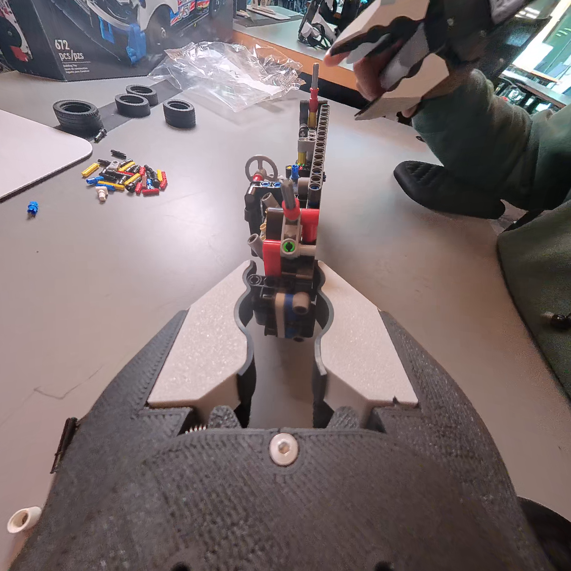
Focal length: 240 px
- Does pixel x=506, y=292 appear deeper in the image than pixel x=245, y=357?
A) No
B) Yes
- B) Yes
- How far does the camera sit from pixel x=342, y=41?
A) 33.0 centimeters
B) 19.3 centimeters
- B) 19.3 centimeters
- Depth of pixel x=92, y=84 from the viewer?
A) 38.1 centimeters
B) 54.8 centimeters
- A) 38.1 centimeters
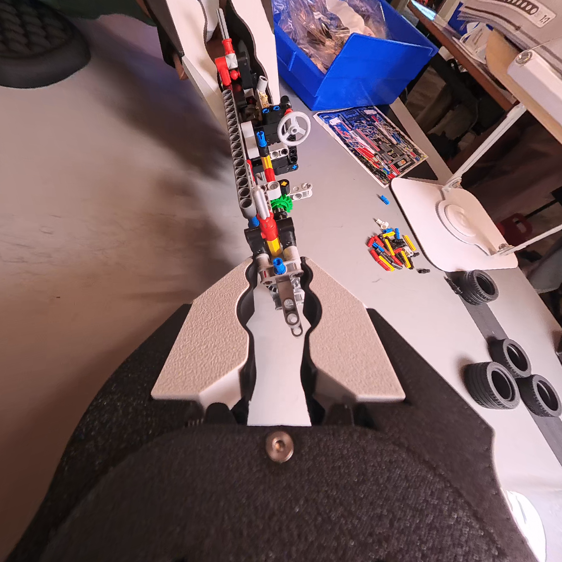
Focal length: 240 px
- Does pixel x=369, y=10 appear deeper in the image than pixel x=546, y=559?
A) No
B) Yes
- B) Yes
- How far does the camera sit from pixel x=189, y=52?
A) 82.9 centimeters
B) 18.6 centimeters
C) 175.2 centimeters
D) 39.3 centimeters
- B) 18.6 centimeters
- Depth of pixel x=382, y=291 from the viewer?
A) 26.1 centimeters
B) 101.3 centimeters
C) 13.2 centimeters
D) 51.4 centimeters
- A) 26.1 centimeters
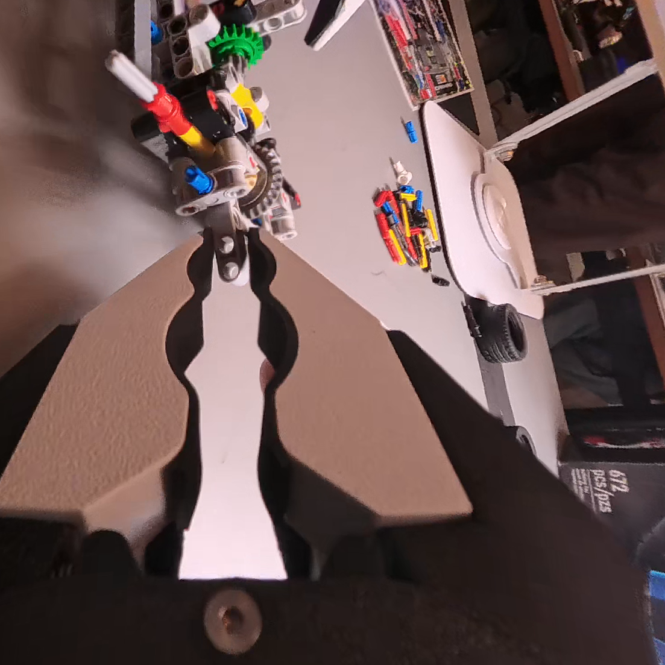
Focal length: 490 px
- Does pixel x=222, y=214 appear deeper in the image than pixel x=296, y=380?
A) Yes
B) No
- A) Yes
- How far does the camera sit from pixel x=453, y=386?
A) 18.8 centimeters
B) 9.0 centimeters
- B) 9.0 centimeters
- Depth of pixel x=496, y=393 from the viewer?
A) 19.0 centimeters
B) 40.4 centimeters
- B) 40.4 centimeters
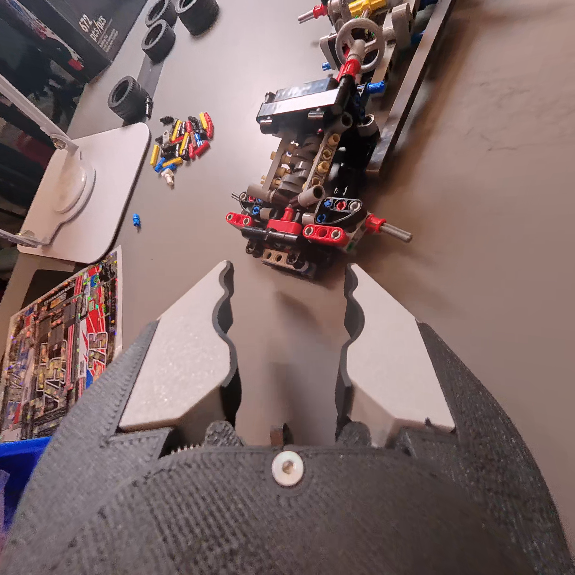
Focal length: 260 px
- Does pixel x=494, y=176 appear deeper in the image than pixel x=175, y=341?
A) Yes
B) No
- A) Yes
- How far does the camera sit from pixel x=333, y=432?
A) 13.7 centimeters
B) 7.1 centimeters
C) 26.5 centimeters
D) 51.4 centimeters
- A) 13.7 centimeters
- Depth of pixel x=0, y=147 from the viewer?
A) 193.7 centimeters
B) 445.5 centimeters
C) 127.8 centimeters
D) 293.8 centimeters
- C) 127.8 centimeters
